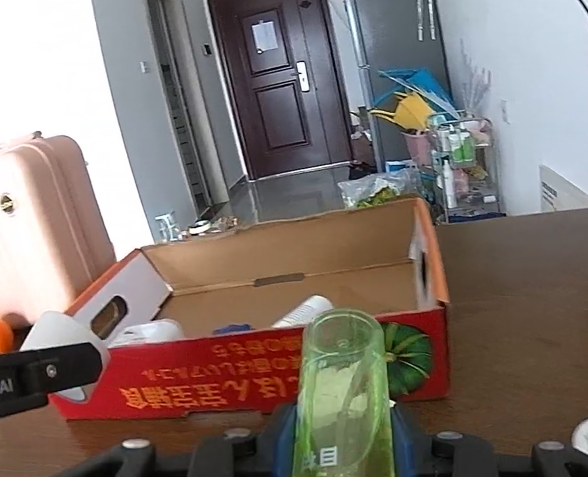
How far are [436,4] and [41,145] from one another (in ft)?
8.884

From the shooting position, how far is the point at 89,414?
0.341m

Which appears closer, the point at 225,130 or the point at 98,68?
the point at 98,68

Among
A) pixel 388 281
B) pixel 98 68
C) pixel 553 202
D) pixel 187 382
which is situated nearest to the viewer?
pixel 187 382

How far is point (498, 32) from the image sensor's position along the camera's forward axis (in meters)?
1.497

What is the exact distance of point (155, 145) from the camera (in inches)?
122.78

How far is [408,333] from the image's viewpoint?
0.260 metres

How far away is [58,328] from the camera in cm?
19.7

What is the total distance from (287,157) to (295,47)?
1.135m

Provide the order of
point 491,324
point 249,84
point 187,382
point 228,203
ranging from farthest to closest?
point 249,84, point 228,203, point 491,324, point 187,382

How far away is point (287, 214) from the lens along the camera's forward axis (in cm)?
350.7

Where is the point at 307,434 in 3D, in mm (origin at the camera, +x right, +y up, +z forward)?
(3, -51, 115)

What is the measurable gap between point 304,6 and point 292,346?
459.7cm

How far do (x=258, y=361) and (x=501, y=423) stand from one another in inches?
6.14

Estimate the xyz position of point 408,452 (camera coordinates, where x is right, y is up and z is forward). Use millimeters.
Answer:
(25, -47, 93)

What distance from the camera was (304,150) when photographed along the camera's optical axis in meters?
4.733

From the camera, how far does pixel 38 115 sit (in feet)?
8.670

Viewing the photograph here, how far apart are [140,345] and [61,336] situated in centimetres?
10.6

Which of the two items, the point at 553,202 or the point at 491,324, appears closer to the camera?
the point at 491,324

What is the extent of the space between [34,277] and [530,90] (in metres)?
1.420

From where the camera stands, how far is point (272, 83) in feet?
14.890

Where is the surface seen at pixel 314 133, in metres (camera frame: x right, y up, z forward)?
(0.188, 1.069, 4.656)

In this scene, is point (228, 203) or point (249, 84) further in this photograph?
point (249, 84)
